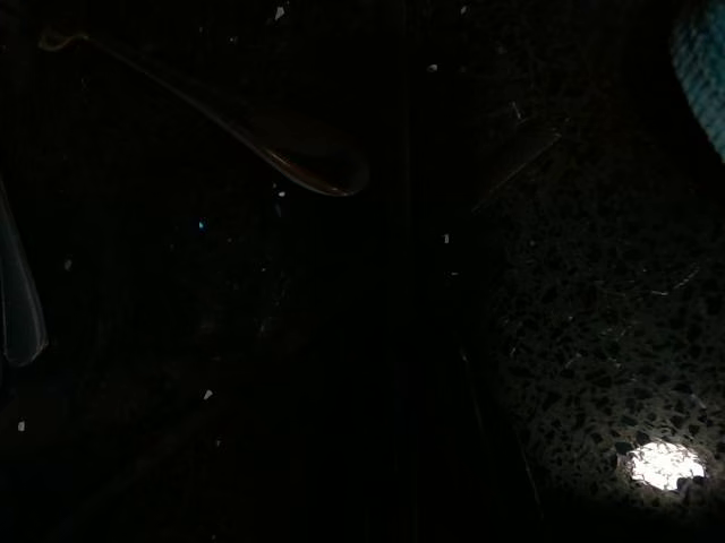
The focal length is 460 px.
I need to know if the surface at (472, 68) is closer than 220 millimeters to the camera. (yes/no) yes
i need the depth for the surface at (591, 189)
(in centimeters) 11.0 centimeters
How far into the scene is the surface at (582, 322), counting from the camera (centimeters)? 11.1 centimeters
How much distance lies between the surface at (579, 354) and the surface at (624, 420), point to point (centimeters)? 1.9 centimeters
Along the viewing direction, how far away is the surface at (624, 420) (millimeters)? 110 millimeters
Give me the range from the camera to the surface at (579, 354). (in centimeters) 11.2 centimeters
